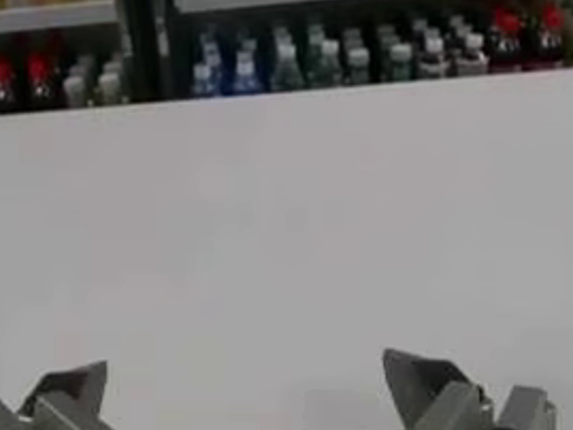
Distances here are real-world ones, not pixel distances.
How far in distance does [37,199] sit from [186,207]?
0.365 ft

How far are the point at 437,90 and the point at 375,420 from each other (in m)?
0.366

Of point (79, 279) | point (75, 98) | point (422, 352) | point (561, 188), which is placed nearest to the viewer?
point (422, 352)

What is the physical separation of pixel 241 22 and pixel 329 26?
0.183 m

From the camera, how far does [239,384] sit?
0.333m

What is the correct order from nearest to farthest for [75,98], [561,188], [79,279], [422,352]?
1. [422,352]
2. [79,279]
3. [561,188]
4. [75,98]

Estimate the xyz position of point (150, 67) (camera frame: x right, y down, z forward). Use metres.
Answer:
(-0.244, -0.263, 1.244)

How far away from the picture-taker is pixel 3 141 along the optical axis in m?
0.577

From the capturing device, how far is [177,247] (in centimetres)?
43.2

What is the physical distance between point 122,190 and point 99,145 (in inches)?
3.18

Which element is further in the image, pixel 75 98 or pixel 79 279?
pixel 75 98

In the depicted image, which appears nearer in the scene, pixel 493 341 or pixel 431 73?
pixel 493 341

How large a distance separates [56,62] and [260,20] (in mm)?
432

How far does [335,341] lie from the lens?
355 millimetres

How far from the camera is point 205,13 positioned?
147.9 cm

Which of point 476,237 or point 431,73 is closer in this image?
point 476,237

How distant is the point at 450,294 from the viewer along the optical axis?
0.383 meters

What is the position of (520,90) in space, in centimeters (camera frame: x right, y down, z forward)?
(19.2, -10.3, 59.9)

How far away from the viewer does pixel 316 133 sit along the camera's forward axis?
0.554m

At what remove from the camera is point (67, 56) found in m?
1.434

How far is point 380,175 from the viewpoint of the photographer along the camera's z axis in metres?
0.494

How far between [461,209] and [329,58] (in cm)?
92.6

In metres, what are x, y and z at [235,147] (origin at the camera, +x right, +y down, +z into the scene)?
(-0.040, -0.051, 0.541)
